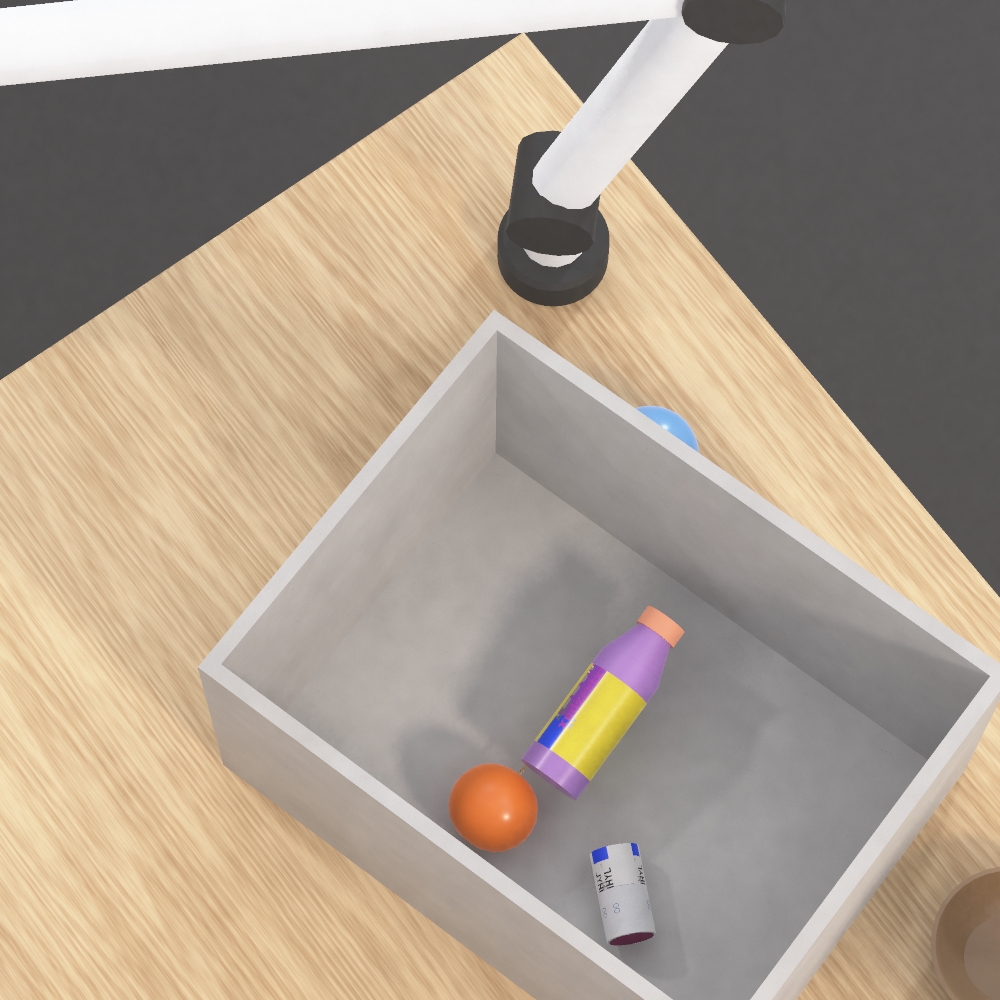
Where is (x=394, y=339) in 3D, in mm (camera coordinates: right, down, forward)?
(-74, -113, 2384)

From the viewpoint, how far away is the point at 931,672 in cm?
213.4

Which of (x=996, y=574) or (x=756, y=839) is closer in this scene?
(x=756, y=839)

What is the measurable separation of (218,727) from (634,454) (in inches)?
12.64

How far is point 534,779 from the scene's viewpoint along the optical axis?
227.1 cm

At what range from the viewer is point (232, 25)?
2017 millimetres

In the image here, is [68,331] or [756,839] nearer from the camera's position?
[756,839]

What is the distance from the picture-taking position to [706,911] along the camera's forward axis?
224.0cm

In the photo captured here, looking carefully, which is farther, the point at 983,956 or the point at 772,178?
the point at 772,178

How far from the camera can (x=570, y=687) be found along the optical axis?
2293 millimetres

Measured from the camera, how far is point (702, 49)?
2.039 meters

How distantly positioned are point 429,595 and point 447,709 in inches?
3.24

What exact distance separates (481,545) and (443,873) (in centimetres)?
31.4

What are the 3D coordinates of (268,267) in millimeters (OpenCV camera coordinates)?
(-165, -165, 2403)

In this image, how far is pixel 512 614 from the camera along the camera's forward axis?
2311mm

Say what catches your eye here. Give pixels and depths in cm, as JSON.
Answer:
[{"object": "bottle", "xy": [603, 705], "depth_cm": 221.2}]

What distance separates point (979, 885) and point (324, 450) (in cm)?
54.1

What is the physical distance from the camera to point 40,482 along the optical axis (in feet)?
7.696
